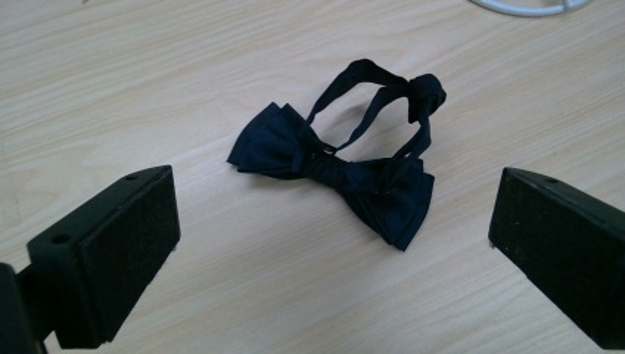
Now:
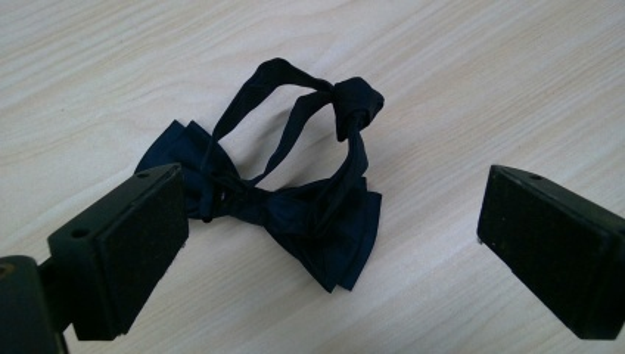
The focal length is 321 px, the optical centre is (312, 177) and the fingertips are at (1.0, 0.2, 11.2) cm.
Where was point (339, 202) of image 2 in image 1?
[403, 172]
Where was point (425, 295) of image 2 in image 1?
[465, 265]
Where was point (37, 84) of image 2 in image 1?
[170, 67]
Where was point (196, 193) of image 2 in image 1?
[288, 155]
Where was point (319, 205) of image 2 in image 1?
[389, 170]
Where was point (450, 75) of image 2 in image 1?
[496, 91]
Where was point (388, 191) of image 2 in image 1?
[439, 175]
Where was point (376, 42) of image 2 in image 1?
[437, 59]
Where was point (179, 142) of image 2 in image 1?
[275, 118]
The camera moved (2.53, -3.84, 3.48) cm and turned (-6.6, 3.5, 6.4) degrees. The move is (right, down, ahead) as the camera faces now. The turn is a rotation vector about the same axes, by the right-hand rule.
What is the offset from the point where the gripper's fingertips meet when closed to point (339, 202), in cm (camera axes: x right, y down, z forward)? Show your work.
In image 1: (403, 172)
Lens distortion: small
Without the rotation = (403, 172) rotated by (6.6, -3.5, -6.4) degrees = (380, 126)
Disparity in y = 126 - 202 = -76 px
Pixels from centre = 126 - 177 = -51 px
Depth = (focal length * move down - pixels from centre * move ahead) / disparity = (321 * (-3.84) - (-51) * 3.48) / (-76) = (-1232.64 - (-177.48)) / (-76) = -1055.16 / (-76) = 13.9 cm
Right of the camera = (x - centre x) * depth / focal length = (339 - 312) * 13.9 / 321 = 1.2 cm
Down from the camera = (y - centre y) * depth / focal length = (202 - 177) * 13.9 / 321 = 1.1 cm
Offset = (right, down, depth) - fingertips = (1.2, 1.1, 13.9) - (1.0, 0.2, 11.2) = (0.2, 0.9, 2.7) cm
Between the fingers? no
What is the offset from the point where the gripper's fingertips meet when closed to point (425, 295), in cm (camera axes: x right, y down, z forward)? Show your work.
In image 1: (465, 265)
Lens distortion: small
Without the rotation = (465, 265) rotated by (6.6, -3.5, -6.4) degrees = (445, 209)
Disparity in y = 209 - 295 = -86 px
Pixels from centre = 209 - 177 = 32 px
Depth = (focal length * move down - pixels from centre * move ahead) / disparity = (321 * (-3.84) - 32 * 3.48) / (-86) = (-1232.64 - 111.36) / (-86) = -1344 / (-86) = 15.6 cm
Right of the camera = (x - centre x) * depth / focal length = (425 - 312) * 15.6 / 321 = 5.5 cm
Down from the camera = (y - centre y) * depth / focal length = (295 - 177) * 15.6 / 321 = 5.7 cm
Offset = (right, down, depth) - fingertips = (5.5, 5.7, 15.6) - (1.0, 0.2, 11.2) = (4.5, 5.5, 4.4) cm
Between the fingers? no
